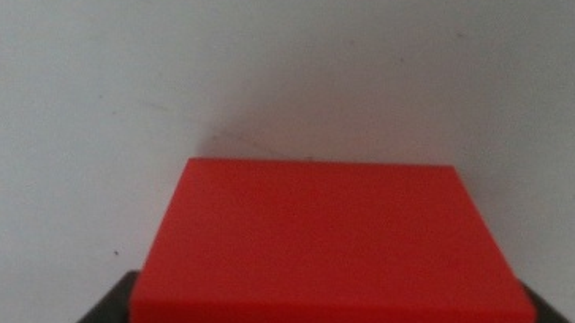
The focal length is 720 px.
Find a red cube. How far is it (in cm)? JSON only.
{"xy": [325, 269], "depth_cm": 9.8}
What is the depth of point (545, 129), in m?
0.130
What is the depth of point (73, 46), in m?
0.129
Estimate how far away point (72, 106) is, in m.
0.134
